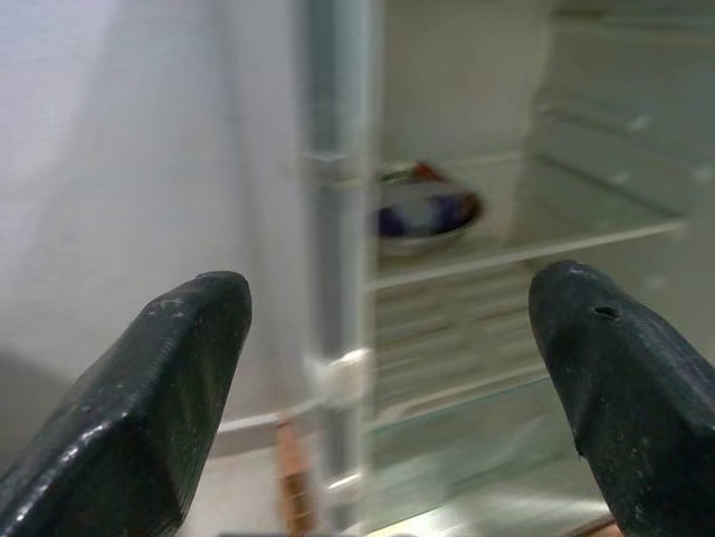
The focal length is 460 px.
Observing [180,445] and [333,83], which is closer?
[180,445]

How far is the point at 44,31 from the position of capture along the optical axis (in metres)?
0.52

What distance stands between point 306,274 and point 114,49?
18.96 inches

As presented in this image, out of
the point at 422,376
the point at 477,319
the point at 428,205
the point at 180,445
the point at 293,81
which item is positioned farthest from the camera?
the point at 477,319

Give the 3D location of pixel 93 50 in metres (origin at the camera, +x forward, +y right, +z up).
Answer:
(0.543, -0.325, 0.268)

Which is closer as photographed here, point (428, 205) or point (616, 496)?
point (616, 496)

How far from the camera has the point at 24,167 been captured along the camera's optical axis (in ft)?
1.94

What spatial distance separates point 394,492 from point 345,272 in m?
0.44

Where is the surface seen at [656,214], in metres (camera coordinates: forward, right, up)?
(0.509, 0.339, 0.064)

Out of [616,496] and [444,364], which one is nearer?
[616,496]

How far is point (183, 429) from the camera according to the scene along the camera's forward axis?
0.07 meters

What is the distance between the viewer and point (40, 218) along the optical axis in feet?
2.07

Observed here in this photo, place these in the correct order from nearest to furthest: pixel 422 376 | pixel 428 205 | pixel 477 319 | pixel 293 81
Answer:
pixel 293 81 < pixel 428 205 < pixel 422 376 < pixel 477 319

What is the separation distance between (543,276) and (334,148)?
0.476 ft

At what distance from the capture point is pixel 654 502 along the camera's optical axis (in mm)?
63

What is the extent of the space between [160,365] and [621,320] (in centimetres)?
6.9

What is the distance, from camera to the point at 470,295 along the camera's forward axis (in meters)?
0.63

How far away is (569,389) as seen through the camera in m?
0.08

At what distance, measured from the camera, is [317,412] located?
0.33 meters

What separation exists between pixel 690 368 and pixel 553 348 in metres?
0.03

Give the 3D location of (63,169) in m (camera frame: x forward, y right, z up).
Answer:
(0.605, -0.403, 0.137)

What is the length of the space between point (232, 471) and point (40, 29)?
0.82 metres

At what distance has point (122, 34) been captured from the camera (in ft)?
1.78
